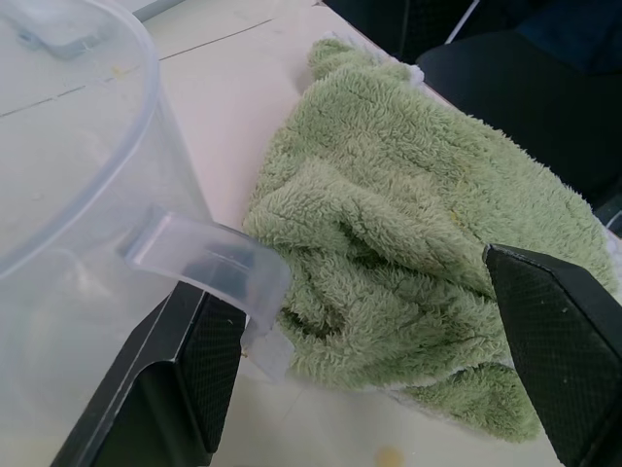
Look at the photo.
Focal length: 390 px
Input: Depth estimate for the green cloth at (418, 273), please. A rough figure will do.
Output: 12 centimeters
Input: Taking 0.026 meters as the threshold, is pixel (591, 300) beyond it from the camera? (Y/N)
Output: Y
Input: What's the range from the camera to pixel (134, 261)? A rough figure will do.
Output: 8 centimeters
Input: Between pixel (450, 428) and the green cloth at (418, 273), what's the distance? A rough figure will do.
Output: 5 centimeters
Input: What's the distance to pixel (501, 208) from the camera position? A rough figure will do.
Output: 13 centimeters
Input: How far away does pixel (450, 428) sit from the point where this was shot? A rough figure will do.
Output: 12 centimeters
